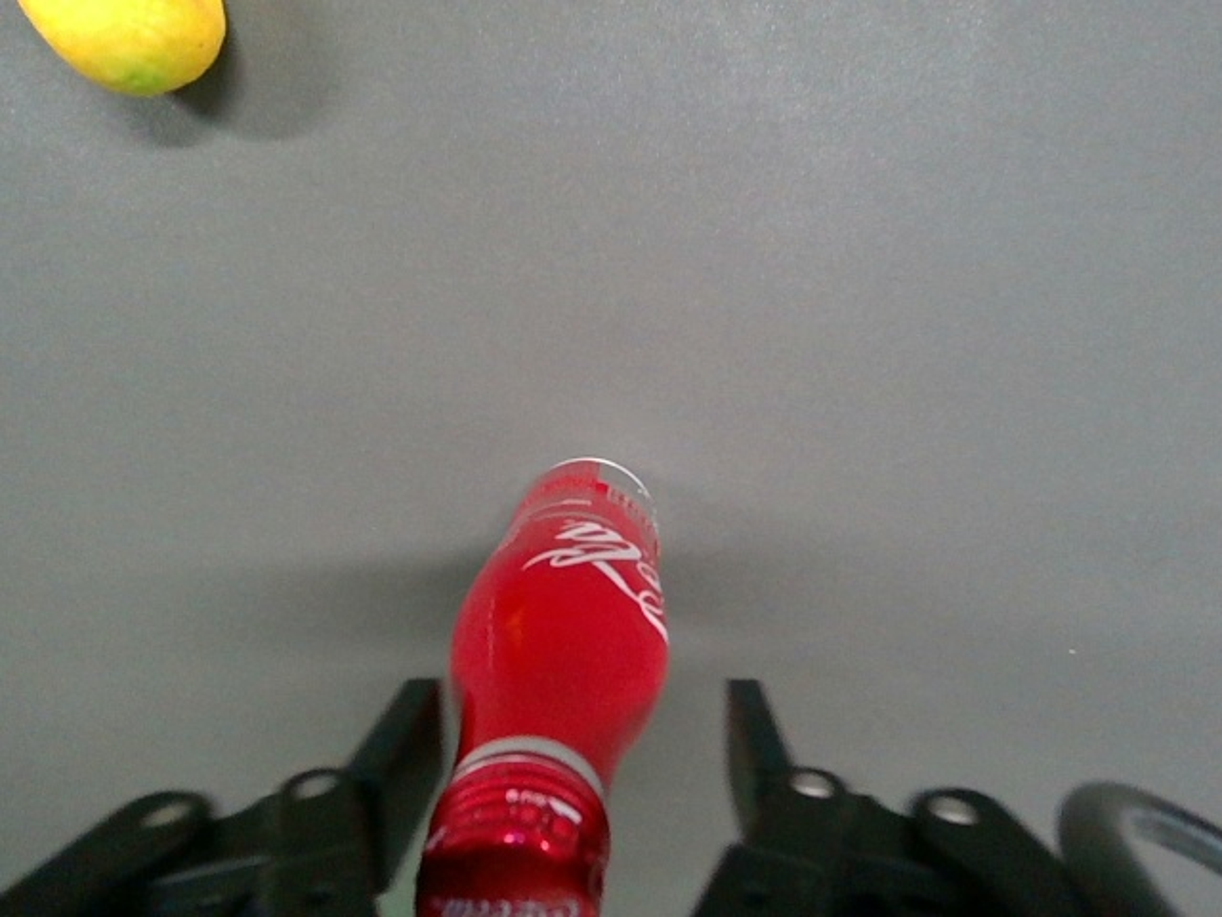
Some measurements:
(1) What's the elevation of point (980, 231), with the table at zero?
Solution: 0 centimeters
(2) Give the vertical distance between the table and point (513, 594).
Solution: 13 centimeters
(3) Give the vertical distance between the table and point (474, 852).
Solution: 18 centimeters
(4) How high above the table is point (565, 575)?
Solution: 13 centimeters
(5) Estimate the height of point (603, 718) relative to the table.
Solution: 15 centimeters
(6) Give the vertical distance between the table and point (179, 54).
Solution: 3 centimeters
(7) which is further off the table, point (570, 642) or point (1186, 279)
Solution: point (570, 642)
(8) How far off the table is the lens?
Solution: 27 centimeters
